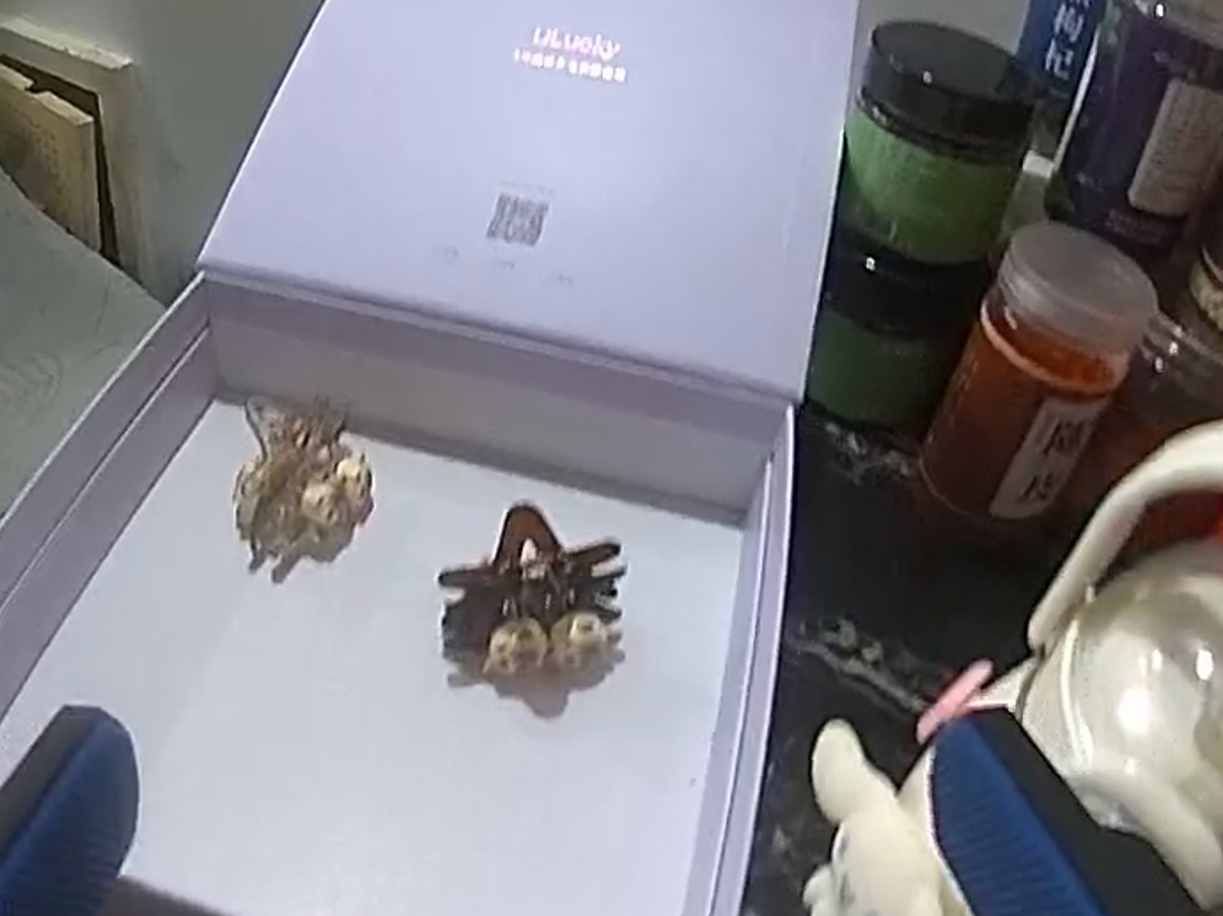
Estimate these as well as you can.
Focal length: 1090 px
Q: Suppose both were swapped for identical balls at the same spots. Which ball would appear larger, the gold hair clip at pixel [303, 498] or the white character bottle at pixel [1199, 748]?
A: the white character bottle
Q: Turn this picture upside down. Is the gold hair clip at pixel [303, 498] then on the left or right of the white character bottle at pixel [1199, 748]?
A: right
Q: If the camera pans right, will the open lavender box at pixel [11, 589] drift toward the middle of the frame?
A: no
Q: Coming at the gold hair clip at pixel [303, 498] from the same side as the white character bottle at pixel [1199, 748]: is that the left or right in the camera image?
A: right
